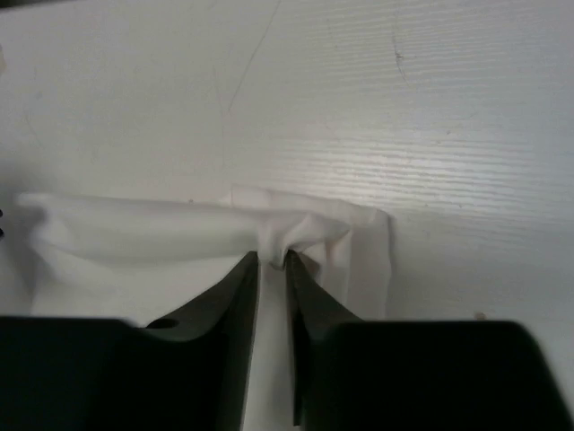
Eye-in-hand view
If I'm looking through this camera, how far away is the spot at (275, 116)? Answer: 24.3 cm
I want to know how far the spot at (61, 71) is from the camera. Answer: 31.5 cm
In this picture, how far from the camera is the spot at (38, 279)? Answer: 32.2 cm
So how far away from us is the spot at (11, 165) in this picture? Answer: 34.2 cm
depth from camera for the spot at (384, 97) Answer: 21.8 cm
